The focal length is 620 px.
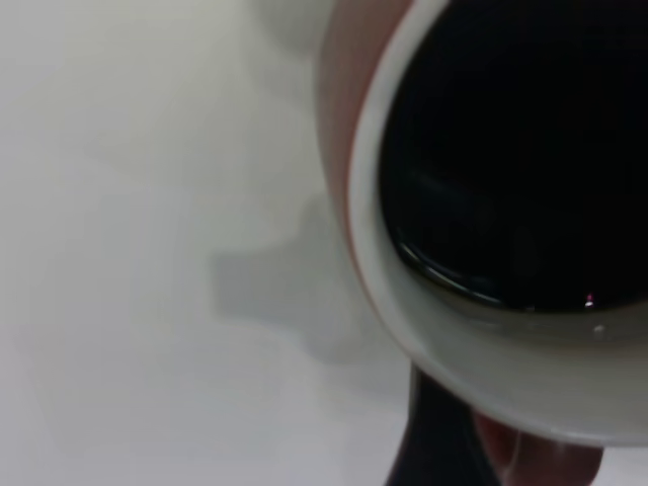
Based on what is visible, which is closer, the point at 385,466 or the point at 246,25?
the point at 385,466

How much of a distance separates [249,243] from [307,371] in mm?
48

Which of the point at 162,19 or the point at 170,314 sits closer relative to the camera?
the point at 162,19

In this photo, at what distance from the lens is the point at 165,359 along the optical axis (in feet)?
0.665

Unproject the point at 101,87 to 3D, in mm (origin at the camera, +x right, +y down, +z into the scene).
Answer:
(-62, -44, 168)

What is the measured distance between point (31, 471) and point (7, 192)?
104 millimetres

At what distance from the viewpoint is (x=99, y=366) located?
20.4 cm

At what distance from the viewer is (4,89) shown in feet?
0.555

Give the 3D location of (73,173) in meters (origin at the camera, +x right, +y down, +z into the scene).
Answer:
(-0.073, -0.022, 0.178)

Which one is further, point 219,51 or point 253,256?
point 253,256

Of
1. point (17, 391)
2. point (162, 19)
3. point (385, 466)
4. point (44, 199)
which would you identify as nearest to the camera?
point (385, 466)

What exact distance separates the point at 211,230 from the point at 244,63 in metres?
0.049

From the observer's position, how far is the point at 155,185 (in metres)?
0.179

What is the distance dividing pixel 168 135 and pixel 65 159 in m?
0.031

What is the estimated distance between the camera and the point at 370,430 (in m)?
0.212

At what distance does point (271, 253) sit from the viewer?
186 millimetres

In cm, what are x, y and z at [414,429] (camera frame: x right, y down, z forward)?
(1.2, 2.6, 9.1)

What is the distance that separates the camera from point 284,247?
0.186 meters

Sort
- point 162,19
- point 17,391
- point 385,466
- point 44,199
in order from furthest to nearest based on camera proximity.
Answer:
point 17,391 > point 44,199 > point 162,19 > point 385,466

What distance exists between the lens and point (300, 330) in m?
0.197

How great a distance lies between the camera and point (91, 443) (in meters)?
0.217

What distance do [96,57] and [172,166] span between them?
0.034m
